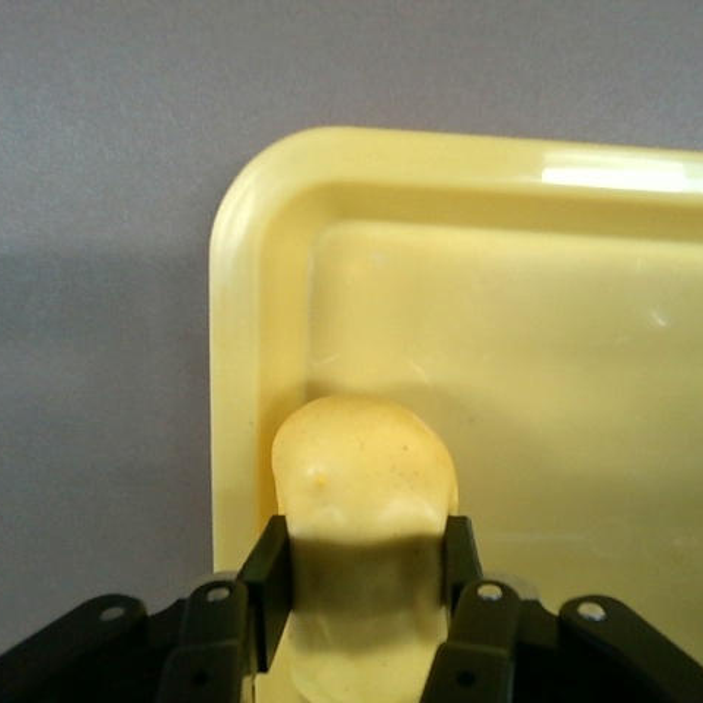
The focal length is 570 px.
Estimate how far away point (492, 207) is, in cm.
18.0
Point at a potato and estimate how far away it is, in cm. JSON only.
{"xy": [366, 460], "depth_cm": 14.8}
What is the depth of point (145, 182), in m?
0.19
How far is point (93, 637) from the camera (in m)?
0.10
